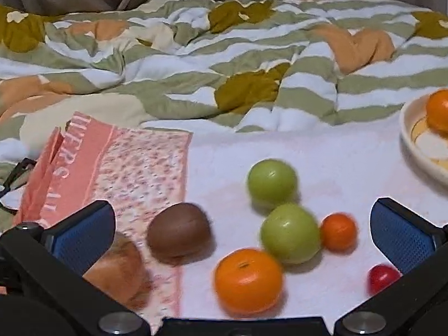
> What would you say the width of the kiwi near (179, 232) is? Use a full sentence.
Width-wise, the kiwi near (179, 232) comes in at 61mm.
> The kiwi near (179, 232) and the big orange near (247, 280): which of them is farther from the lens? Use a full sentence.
Of the kiwi near (179, 232) and the big orange near (247, 280), the one with the larger depth is the kiwi.
